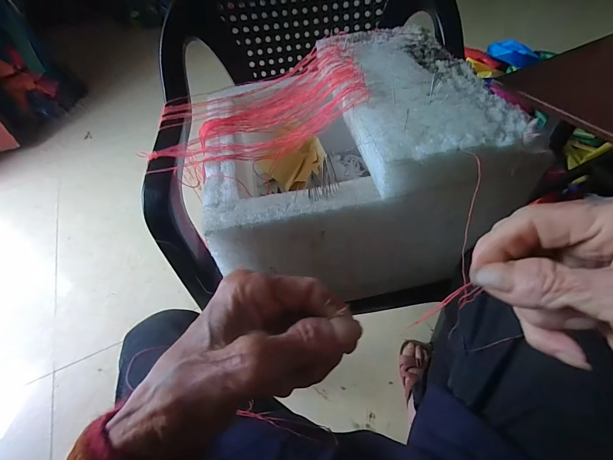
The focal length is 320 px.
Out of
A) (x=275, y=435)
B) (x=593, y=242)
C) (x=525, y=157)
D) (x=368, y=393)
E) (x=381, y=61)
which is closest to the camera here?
(x=593, y=242)

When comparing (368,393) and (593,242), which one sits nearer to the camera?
(593,242)

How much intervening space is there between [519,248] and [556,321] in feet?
0.12

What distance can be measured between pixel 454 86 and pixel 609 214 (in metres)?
0.27

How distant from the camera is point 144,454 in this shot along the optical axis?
145 mm

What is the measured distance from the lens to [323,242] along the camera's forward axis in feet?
1.11

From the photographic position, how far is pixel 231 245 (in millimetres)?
321

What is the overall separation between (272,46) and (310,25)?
7.0 cm

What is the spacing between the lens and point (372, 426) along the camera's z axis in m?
0.62

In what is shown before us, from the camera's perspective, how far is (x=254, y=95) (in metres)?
0.47

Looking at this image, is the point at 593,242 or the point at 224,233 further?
the point at 224,233

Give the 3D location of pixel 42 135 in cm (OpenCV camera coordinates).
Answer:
(-119.5, -42.9, 146.3)

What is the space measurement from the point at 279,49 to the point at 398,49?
0.21 meters

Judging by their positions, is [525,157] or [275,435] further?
[525,157]

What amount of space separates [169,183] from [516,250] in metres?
0.35

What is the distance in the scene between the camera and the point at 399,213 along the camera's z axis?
13.11 inches

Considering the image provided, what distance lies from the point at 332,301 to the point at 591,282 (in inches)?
4.34

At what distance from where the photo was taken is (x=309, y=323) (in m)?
0.17

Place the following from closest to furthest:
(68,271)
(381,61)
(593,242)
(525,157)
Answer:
(593,242), (525,157), (381,61), (68,271)

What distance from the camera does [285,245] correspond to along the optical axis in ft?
1.10

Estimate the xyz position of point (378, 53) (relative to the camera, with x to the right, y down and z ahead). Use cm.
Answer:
(9.1, -22.5, 41.2)

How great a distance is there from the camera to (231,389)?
0.14 metres

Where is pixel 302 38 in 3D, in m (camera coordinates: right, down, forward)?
(-0.007, -0.314, 0.530)
